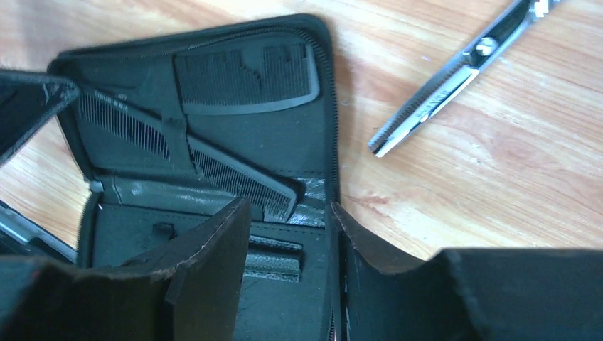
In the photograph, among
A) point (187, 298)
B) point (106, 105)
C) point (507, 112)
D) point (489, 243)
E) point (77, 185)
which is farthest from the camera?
point (77, 185)

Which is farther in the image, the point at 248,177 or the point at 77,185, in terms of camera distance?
the point at 77,185

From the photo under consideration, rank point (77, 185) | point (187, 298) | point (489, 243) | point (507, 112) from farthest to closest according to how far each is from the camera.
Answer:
point (77, 185) → point (489, 243) → point (507, 112) → point (187, 298)

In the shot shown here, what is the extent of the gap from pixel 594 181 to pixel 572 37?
0.07 m

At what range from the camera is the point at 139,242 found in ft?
0.83

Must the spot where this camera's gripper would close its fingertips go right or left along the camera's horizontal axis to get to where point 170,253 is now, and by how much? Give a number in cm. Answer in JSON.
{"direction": "left", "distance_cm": 2.9}

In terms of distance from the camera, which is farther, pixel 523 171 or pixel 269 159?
pixel 269 159

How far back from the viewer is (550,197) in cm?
14.6

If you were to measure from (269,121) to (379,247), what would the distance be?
0.11 m

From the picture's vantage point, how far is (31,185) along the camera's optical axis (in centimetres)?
30.8

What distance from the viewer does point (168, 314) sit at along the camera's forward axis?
2.27 inches

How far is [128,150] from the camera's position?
227 millimetres

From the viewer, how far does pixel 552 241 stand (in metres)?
0.15

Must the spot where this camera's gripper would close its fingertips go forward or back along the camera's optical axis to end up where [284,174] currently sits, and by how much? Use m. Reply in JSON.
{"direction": "forward", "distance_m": 0.039}

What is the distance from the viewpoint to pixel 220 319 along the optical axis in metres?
0.09

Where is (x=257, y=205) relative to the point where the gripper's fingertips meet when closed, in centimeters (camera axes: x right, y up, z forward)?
(-2.1, -0.6, 5.2)

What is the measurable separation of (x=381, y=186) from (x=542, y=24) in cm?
10.2

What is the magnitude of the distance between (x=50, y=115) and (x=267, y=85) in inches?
6.14

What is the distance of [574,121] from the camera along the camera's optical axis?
13.3 cm

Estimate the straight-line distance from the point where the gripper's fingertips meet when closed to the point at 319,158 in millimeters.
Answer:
40

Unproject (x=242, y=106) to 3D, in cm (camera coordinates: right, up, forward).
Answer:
(-3.3, 3.7, 18.2)

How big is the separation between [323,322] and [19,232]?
36.5 cm

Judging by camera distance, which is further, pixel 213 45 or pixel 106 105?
pixel 106 105

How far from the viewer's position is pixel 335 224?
4.22 inches

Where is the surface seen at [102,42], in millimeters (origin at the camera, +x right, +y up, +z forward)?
(-139, 90, 214)

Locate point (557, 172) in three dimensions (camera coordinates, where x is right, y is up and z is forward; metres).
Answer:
(0.122, -0.002, 0.142)

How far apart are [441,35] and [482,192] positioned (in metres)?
0.08
